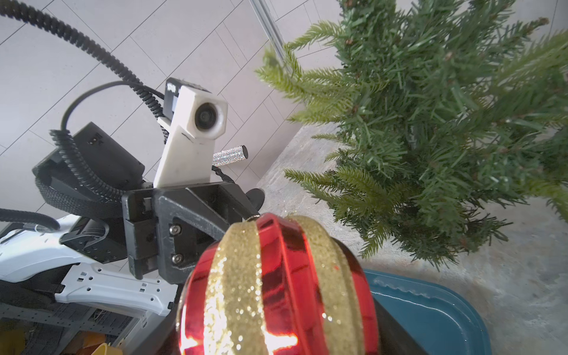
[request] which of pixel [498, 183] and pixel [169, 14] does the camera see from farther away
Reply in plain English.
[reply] Pixel [169, 14].
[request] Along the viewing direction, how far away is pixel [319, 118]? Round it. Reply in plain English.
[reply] I'd say 5 in.
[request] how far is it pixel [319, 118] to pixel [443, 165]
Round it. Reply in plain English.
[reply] Best guess: 5 in.
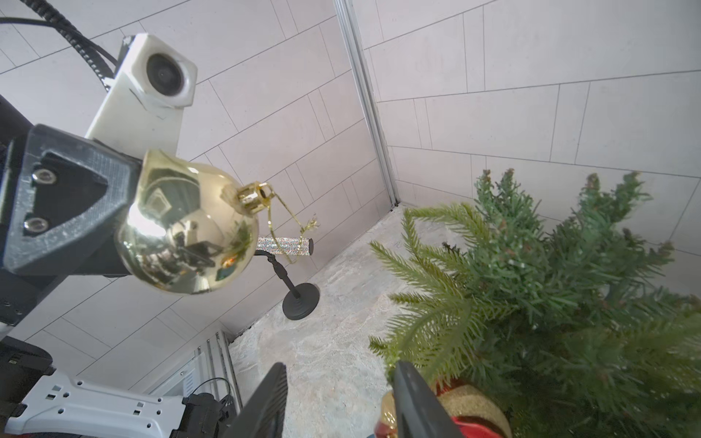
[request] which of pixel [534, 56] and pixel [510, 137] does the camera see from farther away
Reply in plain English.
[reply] Pixel [510, 137].
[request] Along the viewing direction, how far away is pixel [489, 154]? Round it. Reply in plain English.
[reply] I'd say 22 in.
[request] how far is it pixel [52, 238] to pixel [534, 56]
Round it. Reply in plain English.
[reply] Best guess: 23 in.
